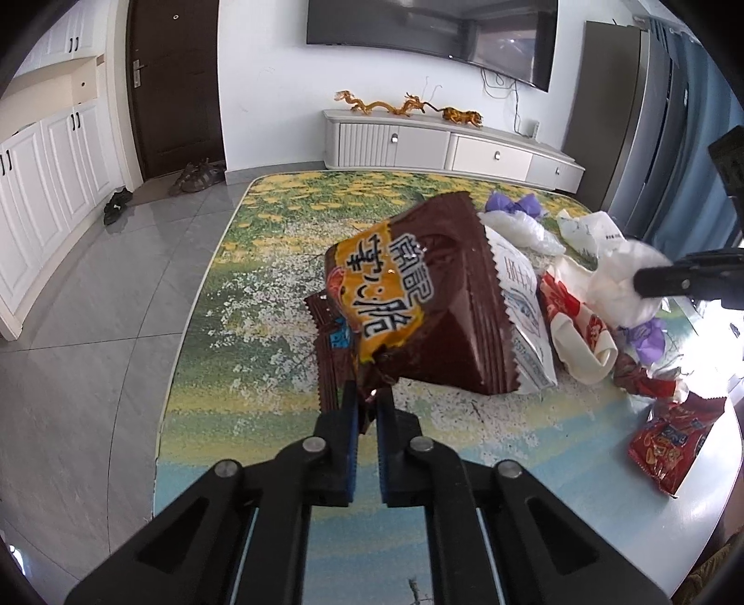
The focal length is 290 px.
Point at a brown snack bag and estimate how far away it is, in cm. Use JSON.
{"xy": [414, 286], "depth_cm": 9.5}
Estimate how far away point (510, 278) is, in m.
0.162
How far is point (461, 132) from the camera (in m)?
1.248
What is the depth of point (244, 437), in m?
0.123
